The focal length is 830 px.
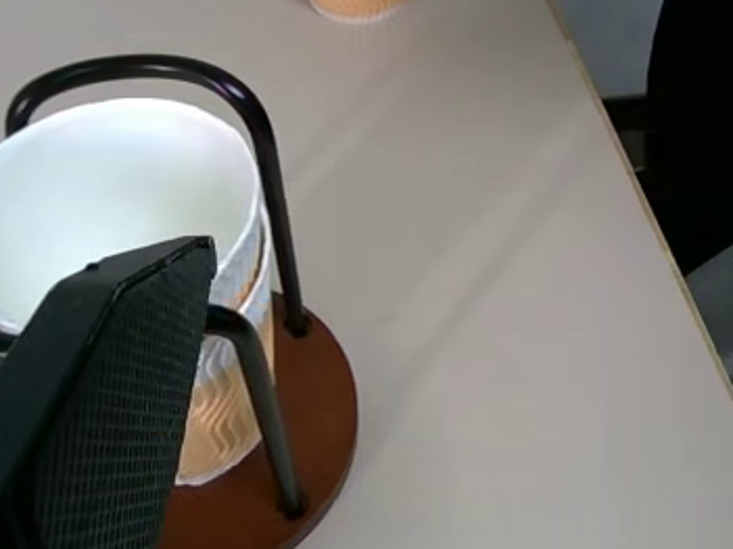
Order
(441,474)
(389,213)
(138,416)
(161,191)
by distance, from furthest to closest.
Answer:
1. (389,213)
2. (441,474)
3. (161,191)
4. (138,416)

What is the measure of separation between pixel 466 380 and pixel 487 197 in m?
0.084

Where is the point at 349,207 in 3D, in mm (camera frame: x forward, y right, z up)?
(338, -7, 28)

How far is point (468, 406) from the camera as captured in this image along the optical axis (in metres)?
0.290

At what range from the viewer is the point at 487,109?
1.199 feet

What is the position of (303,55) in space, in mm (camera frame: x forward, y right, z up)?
(389, -30, 106)

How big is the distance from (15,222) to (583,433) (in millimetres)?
191

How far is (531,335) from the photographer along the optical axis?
11.95 inches

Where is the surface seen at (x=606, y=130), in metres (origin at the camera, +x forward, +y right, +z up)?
(0.356, 0.106, 0.064)

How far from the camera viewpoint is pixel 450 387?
29.4cm

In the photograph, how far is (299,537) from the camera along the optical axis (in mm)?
261

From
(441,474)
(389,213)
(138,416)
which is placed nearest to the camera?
(138,416)

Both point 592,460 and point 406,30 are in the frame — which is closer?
point 592,460

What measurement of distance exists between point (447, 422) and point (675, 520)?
0.080 metres

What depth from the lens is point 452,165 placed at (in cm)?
34.9

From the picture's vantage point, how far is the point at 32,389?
2.65 inches

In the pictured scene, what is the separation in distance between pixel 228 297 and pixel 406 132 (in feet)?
0.622

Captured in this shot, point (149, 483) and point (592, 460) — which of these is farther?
point (592, 460)

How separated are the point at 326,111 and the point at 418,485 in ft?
0.569

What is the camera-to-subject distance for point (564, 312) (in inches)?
12.14

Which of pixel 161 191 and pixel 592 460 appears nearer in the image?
pixel 161 191

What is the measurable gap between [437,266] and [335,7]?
0.497ft

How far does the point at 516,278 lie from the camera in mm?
317
